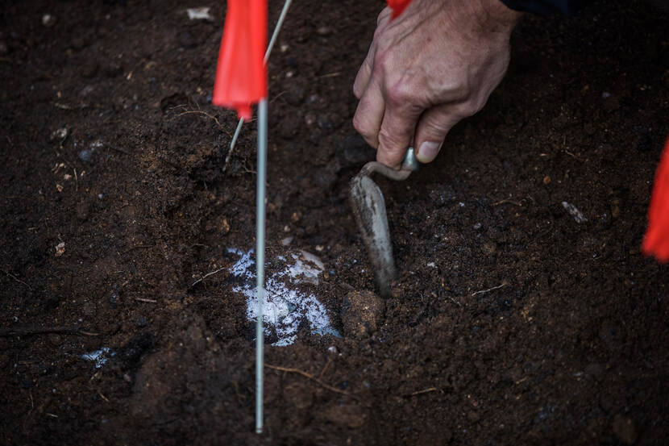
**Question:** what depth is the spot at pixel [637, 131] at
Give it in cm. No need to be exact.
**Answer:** approx. 81cm

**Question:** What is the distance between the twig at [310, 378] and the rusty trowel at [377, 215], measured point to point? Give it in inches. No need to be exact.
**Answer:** approx. 8in

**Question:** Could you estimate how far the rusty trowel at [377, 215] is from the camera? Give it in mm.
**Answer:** approx. 819mm

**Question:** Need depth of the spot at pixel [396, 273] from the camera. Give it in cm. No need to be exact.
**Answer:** approx. 81cm

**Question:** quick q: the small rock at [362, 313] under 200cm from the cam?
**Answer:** yes

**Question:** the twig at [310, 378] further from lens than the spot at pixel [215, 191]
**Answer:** no

